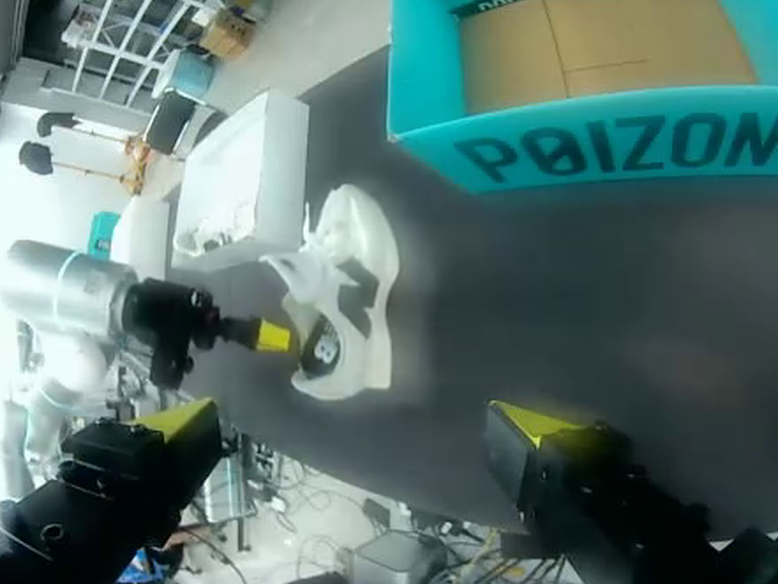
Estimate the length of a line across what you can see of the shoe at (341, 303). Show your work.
Actual span ≈ 24.7 cm
Edges: (319, 212), (363, 389)
Span in pixels = √((363 - 319)² + (389 - 212)²) = 182 px
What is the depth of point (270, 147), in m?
0.601
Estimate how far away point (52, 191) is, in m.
3.161
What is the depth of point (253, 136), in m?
0.747
